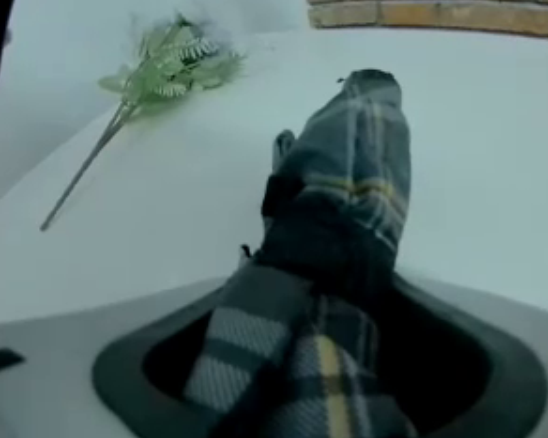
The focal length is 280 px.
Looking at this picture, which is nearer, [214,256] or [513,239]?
[513,239]

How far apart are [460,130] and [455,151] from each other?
23 millimetres

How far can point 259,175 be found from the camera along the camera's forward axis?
0.196 metres

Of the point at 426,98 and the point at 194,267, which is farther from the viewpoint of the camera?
the point at 426,98

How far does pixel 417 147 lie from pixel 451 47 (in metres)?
0.178

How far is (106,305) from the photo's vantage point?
6.38 inches

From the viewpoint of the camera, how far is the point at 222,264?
16.2 cm

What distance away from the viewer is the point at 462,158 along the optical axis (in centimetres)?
14.9

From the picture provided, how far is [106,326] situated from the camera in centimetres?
15.6

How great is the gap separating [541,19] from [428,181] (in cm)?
48.7

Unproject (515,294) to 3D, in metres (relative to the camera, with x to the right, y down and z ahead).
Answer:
(0.101, 0.040, 0.101)

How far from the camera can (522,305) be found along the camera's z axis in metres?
0.101

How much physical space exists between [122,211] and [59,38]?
0.383 metres

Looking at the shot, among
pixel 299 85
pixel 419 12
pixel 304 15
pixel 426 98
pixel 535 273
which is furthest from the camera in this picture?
pixel 304 15

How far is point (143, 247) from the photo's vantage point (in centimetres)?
18.6

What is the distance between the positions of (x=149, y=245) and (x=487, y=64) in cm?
32.4

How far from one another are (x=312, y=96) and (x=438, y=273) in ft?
0.617

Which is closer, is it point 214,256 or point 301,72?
point 214,256

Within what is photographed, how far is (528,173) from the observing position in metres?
0.126

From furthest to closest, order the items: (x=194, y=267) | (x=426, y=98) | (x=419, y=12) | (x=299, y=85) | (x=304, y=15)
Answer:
(x=304, y=15), (x=419, y=12), (x=299, y=85), (x=426, y=98), (x=194, y=267)

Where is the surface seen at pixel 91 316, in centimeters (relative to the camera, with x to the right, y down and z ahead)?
(-10.8, 6.2, 16.2)

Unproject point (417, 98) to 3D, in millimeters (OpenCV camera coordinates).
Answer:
(117, -94, 197)

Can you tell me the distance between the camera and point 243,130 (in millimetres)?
238
